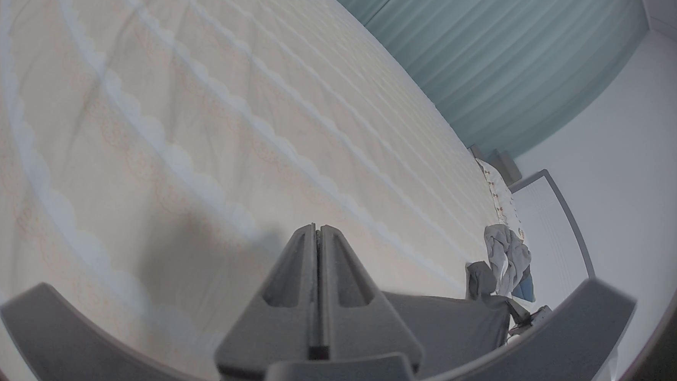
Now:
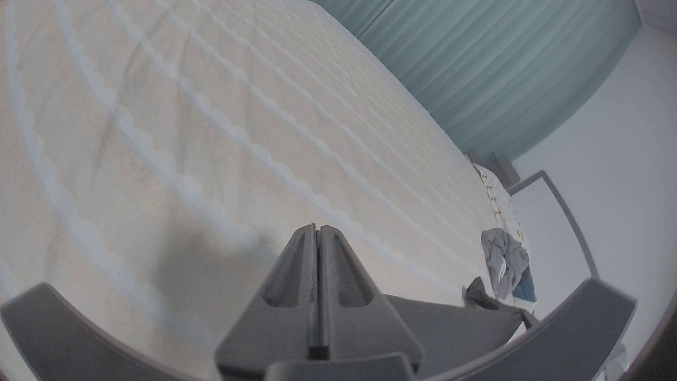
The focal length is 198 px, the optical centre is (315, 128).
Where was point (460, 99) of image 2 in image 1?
[466, 93]
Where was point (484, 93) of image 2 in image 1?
[490, 88]
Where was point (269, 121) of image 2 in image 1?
[272, 95]
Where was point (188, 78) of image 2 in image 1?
[186, 45]
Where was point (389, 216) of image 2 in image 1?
[397, 203]
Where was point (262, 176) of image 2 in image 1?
[262, 151]
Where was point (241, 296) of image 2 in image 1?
[234, 287]
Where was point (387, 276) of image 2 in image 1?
[395, 269]
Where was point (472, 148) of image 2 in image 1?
[475, 143]
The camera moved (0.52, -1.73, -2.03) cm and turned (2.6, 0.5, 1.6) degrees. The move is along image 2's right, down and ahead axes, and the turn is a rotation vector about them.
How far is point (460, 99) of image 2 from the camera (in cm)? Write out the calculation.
Match in image 1: (466, 93)
Lens distortion: too large to triangulate
Estimated depth ≈ 129.4 cm
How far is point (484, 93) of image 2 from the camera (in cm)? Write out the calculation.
Match in image 1: (490, 88)
Lens distortion: too large to triangulate
Estimated depth ≈ 120.8 cm
